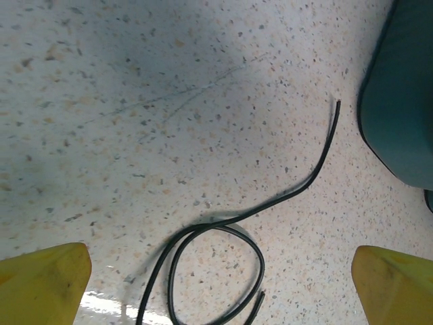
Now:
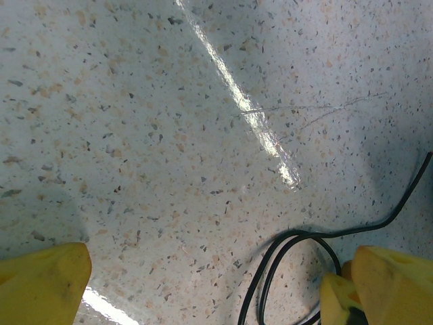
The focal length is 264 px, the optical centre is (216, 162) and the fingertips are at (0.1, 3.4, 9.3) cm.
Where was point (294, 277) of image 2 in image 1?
[209, 270]
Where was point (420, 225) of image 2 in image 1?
[352, 175]
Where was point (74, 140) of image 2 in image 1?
out of view
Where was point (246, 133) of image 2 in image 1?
[90, 146]
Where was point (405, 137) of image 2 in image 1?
[307, 92]
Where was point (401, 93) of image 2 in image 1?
[287, 49]
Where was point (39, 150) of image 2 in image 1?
out of view
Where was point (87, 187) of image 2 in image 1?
out of view
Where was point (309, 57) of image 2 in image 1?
[148, 43]
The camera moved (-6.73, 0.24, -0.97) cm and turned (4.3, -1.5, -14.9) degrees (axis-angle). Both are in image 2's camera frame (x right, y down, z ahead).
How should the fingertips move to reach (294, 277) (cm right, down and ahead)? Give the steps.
Match in image 1: (209, 270)
Lens distortion: small
Without the rotation = (209, 270) rotated by (-4.3, 1.5, 14.9) degrees = (185, 289)
Shift in x = 185 - 294 = -109 px
Pixels from centre = 185 - 216 = -31 px
Depth = (focal length * move right - pixels from centre * move ahead) / shift = (264 * (-6.73) - (-31) * (-0.97)) / (-109) = (-1776.72 - 30.07) / (-109) = -1806.79 / (-109) = 16.6 cm
Right of the camera = (x - centre x) * depth / focal length = (294 - 216) * 16.6 / 264 = 4.9 cm
Down from the camera = (y - centre y) * depth / focal length = (277 - 162) * 16.6 / 264 = 7.2 cm
Offset = (right, down, depth) - fingertips = (4.9, 7.2, 16.6) - (0.1, 3.4, 9.3) = (4.8, 3.8, 7.3) cm
Between the fingers? no
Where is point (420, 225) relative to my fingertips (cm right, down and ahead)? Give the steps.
Match in image 1: (352, 175)
Lens distortion: small
Without the rotation = (352, 175) rotated by (-4.3, 1.5, 14.9) degrees = (352, 232)
Shift in x = 352 - 420 = -68 px
Pixels from centre = 352 - 216 = 136 px
Depth = (focal length * move right - pixels from centre * move ahead) / shift = (264 * (-6.73) - 136 * (-0.97)) / (-68) = (-1776.72 - (-131.92)) / (-68) = -1644.8 / (-68) = 24.2 cm
Right of the camera: about 18.9 cm
Down from the camera: about 5.9 cm
Offset = (right, down, depth) - fingertips = (18.9, 5.9, 24.2) - (0.1, 3.4, 9.3) = (18.8, 2.5, 14.9) cm
Between the fingers? no
